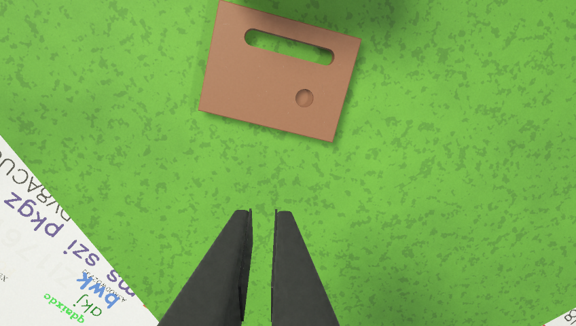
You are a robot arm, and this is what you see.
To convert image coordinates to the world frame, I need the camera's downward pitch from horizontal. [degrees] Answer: 76
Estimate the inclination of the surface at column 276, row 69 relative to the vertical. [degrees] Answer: 90
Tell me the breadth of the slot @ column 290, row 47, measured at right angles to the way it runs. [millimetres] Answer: 9
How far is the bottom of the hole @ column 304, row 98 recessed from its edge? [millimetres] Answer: 3
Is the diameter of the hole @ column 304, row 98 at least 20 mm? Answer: no
